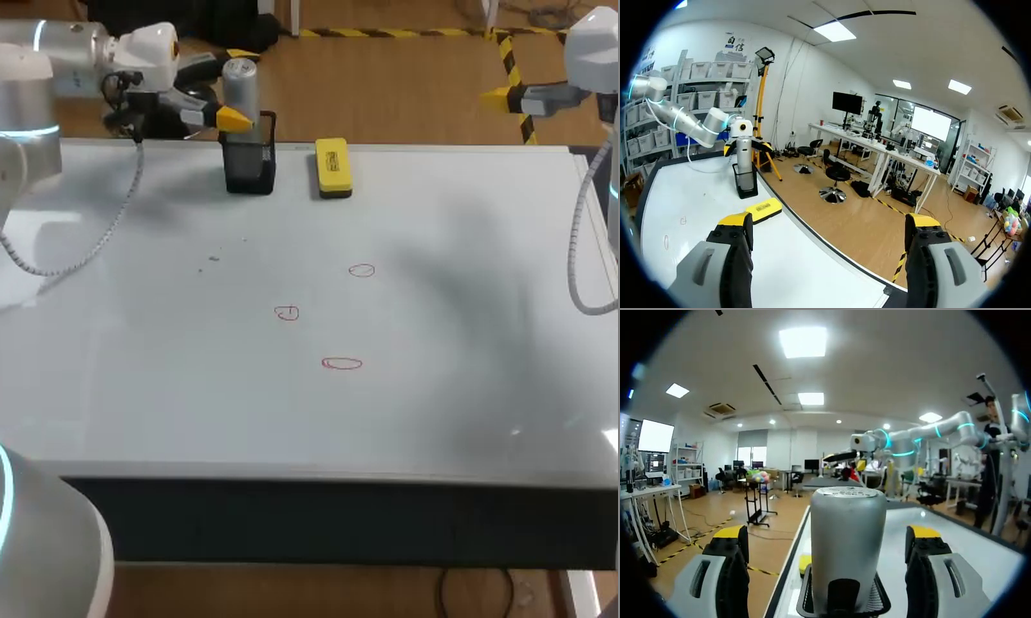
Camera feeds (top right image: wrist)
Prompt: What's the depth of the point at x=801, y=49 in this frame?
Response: 2.28 m.

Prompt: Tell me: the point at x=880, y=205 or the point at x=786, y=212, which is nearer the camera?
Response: The point at x=786, y=212.

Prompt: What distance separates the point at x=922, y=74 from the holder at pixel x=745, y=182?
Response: 3.96 m.

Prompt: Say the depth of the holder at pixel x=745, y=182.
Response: 0.37 m.

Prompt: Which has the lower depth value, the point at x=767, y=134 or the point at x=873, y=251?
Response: The point at x=873, y=251.

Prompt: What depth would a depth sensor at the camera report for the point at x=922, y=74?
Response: 2.35 m.

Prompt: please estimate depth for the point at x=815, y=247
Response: 0.28 m.

